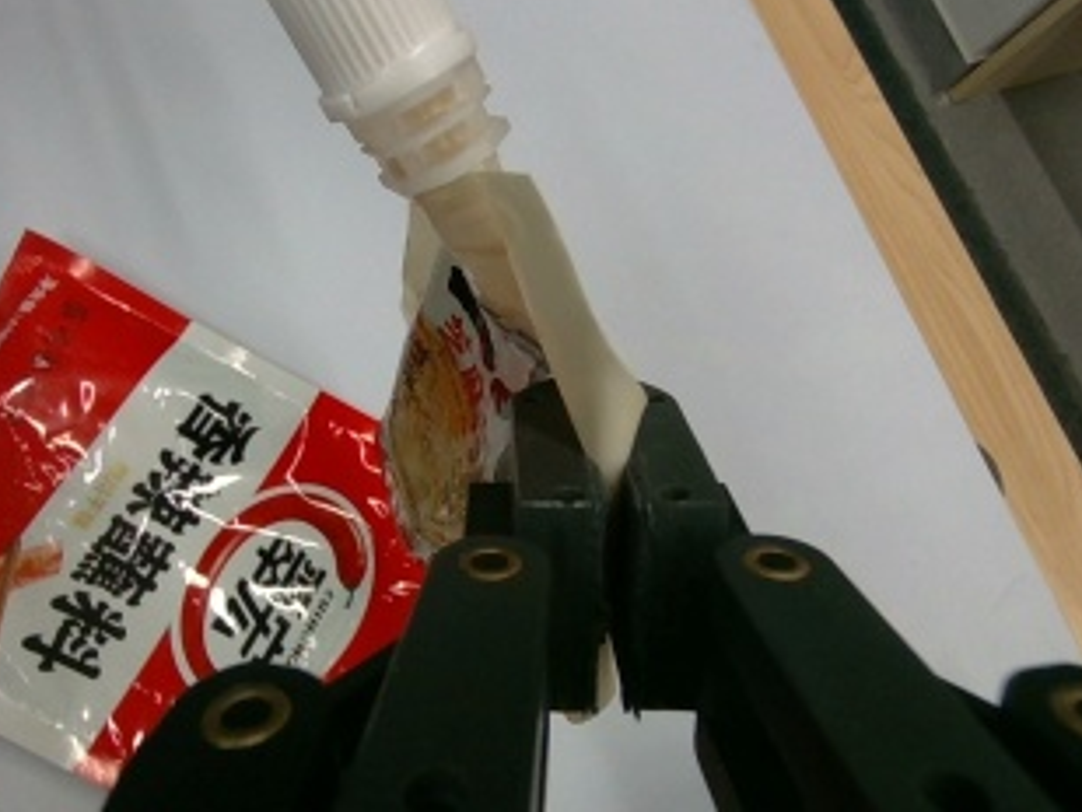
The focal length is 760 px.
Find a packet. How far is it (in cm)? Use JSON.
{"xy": [141, 540], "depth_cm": 27.5}
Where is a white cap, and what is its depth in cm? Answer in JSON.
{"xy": [376, 33], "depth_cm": 8.4}
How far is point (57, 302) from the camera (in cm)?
28.5
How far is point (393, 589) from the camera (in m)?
0.292
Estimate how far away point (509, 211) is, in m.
0.090
